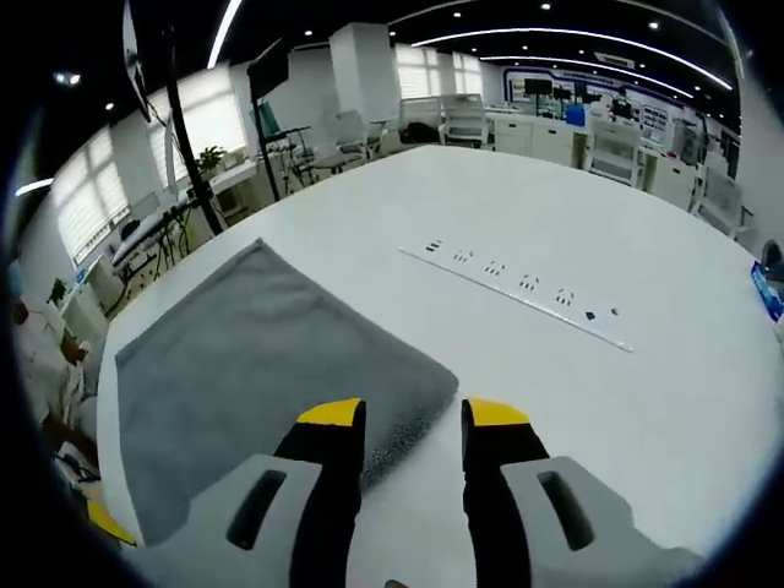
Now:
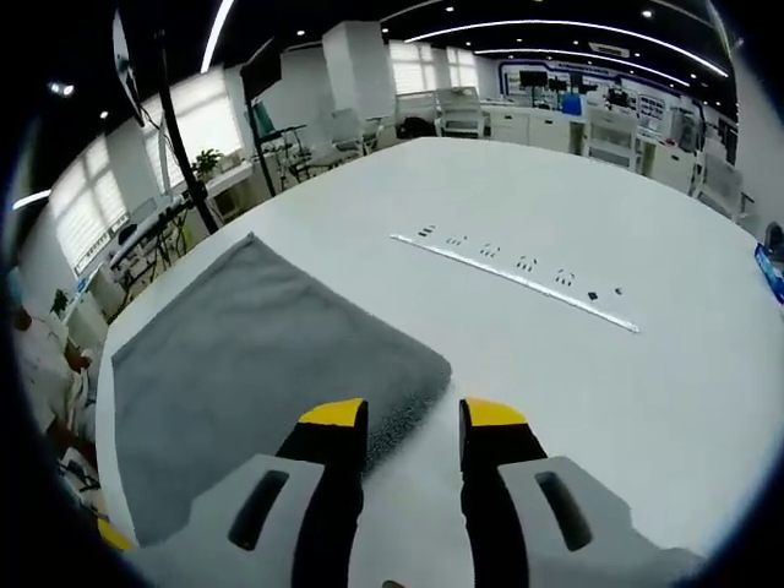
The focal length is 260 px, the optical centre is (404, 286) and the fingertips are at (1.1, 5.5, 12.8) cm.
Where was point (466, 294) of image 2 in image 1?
[471, 311]
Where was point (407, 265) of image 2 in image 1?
[414, 279]
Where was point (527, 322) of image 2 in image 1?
[528, 340]
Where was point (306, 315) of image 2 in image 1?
[318, 325]
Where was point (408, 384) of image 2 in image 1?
[419, 396]
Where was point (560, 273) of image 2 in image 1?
[560, 293]
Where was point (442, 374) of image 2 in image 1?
[449, 388]
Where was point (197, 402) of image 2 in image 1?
[205, 405]
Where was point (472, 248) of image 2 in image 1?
[477, 265]
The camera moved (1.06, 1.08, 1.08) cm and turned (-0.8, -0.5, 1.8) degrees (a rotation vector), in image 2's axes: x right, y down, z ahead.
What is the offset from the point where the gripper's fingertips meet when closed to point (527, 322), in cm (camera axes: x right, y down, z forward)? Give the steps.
Same point in image 1: (528, 340)
Lens distortion: too large to triangulate
Depth by eye: about 18.7 cm
Right of the camera: about 9.6 cm
Down from the camera: about 2.9 cm
From the fingertips = (right, down, depth) - fingertips = (9.6, 2.9, 18.7) - (1.1, 5.5, 12.8) = (8.5, -2.6, 5.9) cm
Would the fingertips close on that exact spot? no
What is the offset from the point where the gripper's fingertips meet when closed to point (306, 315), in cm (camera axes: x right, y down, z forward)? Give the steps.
Same point in image 1: (318, 325)
Lens distortion: small
Corrected for the turn = (318, 325) rotated by (0.8, 0.5, -1.8) degrees = (322, 324)
Shift in x = 322 - 306 = 16 px
Pixels from centre = 322 - 404 = -82 px
Depth = (focal length * move right - pixels from centre * move ahead) / shift = (260 * 1.06 - (-82) * 1.08) / 16 = (275.6 - (-88.56)) / 16 = 364.16 / 16 = 22.8 cm
Right of the camera: about -9.1 cm
Down from the camera: about 2.7 cm
From the fingertips = (right, down, depth) - fingertips = (-9.1, 2.7, 22.8) - (1.1, 5.5, 12.8) = (-10.2, -2.8, 10.0) cm
Would the fingertips close on that exact spot? no
